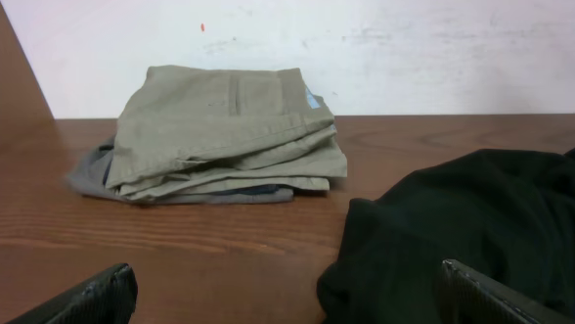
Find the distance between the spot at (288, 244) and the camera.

The depth is 336 mm.

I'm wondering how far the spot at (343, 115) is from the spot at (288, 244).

Somewhere around 349 mm.

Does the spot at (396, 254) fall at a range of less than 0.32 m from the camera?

yes

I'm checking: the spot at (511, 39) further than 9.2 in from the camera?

yes

